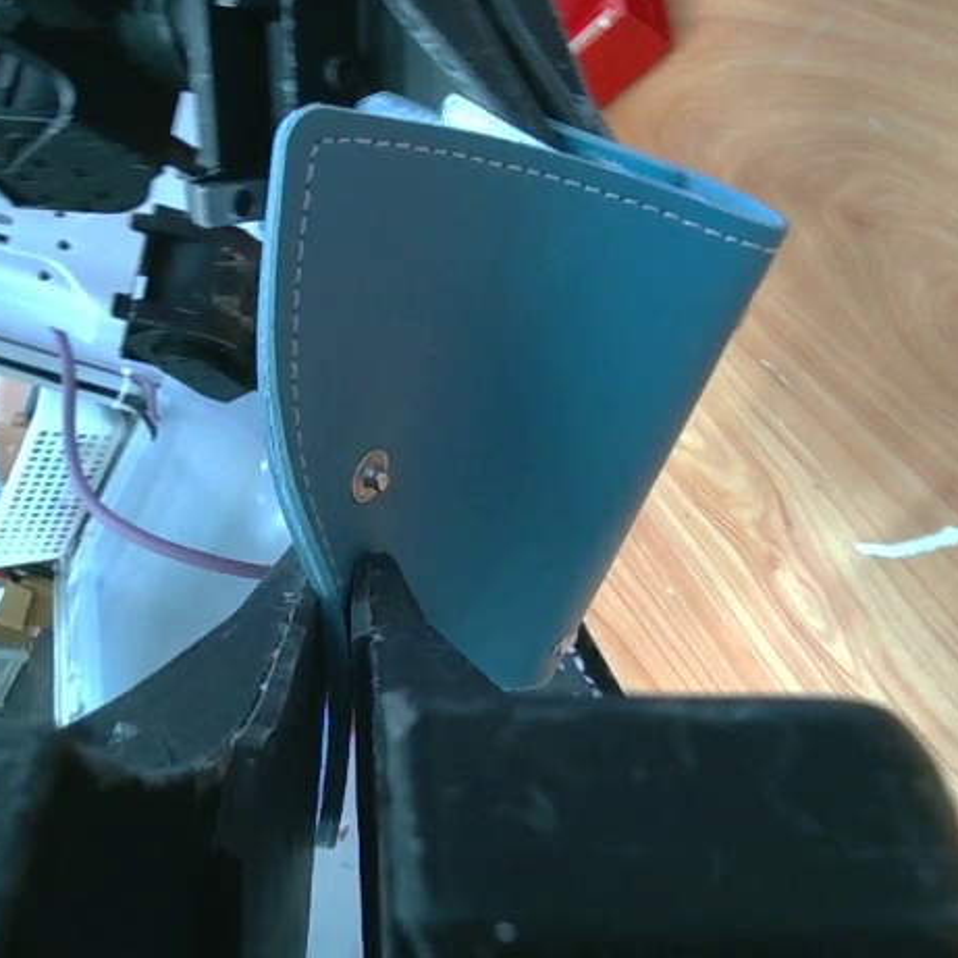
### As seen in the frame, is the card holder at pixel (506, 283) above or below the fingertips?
In the frame, the card holder at pixel (506, 283) is above the fingertips.

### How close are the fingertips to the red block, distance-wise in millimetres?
approx 347 mm

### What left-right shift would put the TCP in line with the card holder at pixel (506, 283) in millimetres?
From here, 24 mm right.

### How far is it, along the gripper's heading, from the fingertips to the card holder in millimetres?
The card holder: 20 mm.

